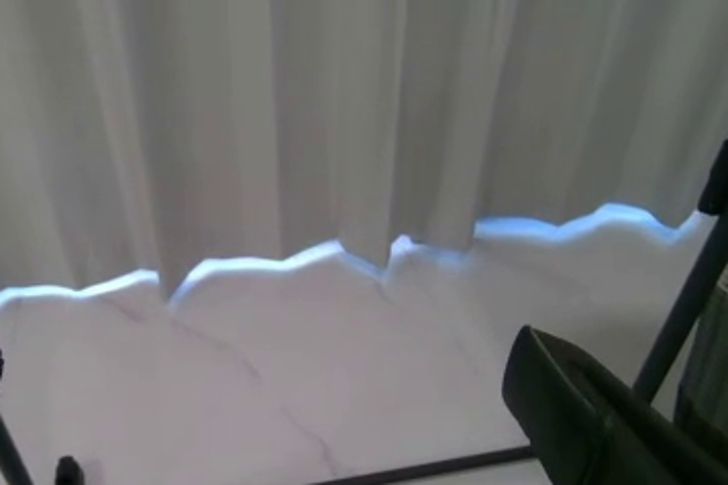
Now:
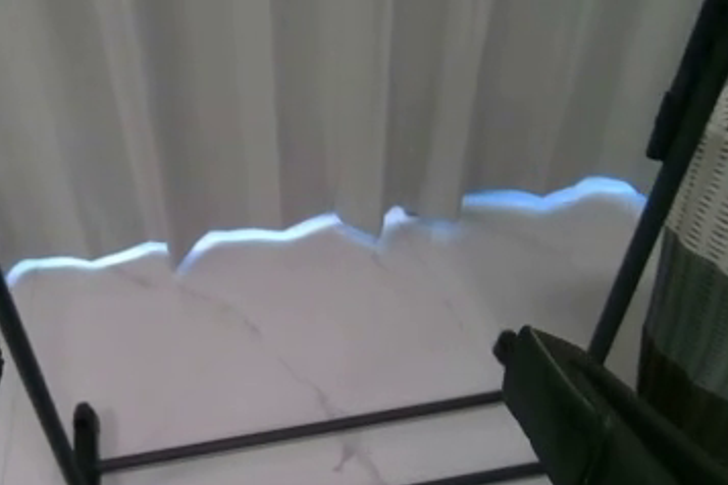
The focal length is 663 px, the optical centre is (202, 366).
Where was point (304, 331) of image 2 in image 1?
[306, 373]
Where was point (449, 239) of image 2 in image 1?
[460, 271]
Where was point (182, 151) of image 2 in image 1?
[175, 177]
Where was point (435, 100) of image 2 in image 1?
[446, 125]
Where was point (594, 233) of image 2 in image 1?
[612, 266]
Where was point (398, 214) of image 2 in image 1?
[405, 243]
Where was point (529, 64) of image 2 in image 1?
[547, 86]
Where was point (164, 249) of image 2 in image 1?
[155, 278]
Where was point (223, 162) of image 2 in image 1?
[219, 187]
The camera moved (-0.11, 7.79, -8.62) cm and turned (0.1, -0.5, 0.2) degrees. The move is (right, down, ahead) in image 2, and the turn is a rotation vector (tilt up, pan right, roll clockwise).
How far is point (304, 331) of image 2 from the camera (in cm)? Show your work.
In image 1: (306, 373)
Lens distortion: small
Corrected for the turn = (306, 373) rotated by (-0.1, 0.5, -0.2) degrees = (312, 374)
Shift in y = 374 - 331 = 43 px
Pixels from centre = 374 - 366 = 8 px
Depth = (focal length * move down - pixels from centre * move ahead) / shift = (663 * 7.79 - 8 * (-8.62)) / 43 = (5164.77 - (-68.96)) / 43 = 5233.73 / 43 = 121.7 cm
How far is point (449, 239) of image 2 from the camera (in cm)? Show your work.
In image 1: (460, 271)
Lens distortion: small
Corrected for the turn = (460, 271) rotated by (-0.1, 0.5, -0.2) degrees = (466, 271)
Shift in y = 271 - 239 = 32 px
Pixels from centre = 271 - 366 = -95 px
Depth = (focal length * move down - pixels from centre * move ahead) / shift = (663 * 7.79 - (-95) * (-8.62)) / 32 = (5164.77 - 818.9) / 32 = 4345.87 / 32 = 135.8 cm
